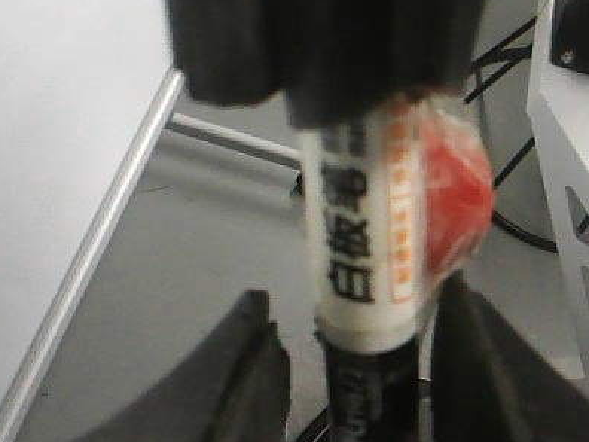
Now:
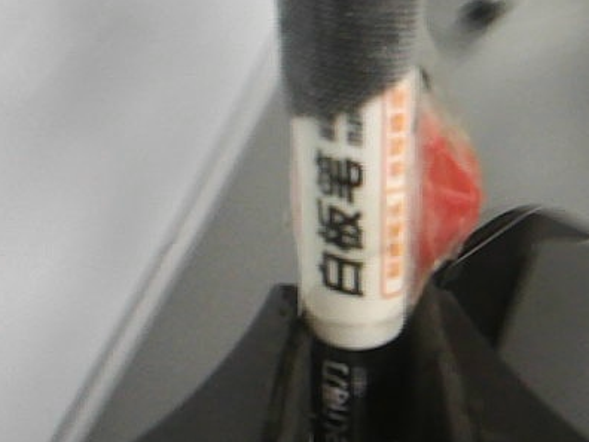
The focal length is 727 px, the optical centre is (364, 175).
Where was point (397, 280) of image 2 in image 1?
moved
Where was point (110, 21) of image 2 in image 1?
out of view
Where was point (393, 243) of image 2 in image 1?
moved
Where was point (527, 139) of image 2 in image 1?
hidden
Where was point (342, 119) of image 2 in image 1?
moved
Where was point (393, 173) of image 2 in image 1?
moved
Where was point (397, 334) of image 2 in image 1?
on the gripper
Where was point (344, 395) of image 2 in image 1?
moved
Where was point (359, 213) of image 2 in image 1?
moved
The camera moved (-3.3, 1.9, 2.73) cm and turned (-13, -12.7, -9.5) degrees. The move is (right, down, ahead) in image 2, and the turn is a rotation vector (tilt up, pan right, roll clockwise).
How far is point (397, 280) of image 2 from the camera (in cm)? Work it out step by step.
Match in image 1: it moved, so can't triangulate
Depth by eye: about 10.0 cm
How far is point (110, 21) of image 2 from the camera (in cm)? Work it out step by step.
Match in image 1: out of view, so can't triangulate
Depth by eye: about 31.9 cm
